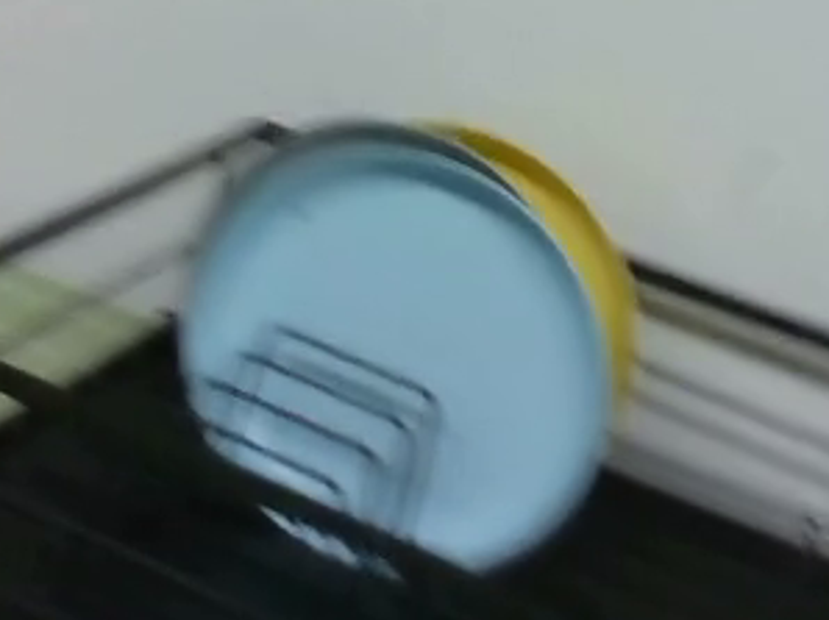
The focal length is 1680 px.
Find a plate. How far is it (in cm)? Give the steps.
Position in the image: (393, 348)
Edge pixels: (204, 239), (607, 421)
Apparent span = √((607 - 204)² + (421 - 239)²) = 442 px
Actual span ≈ 19.1 cm
Distance = focal length · actual span / apparent span = 1680 · 19.1 / 442 = 72.6 cm
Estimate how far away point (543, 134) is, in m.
0.800
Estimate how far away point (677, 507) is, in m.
0.742
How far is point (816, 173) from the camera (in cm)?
74.9
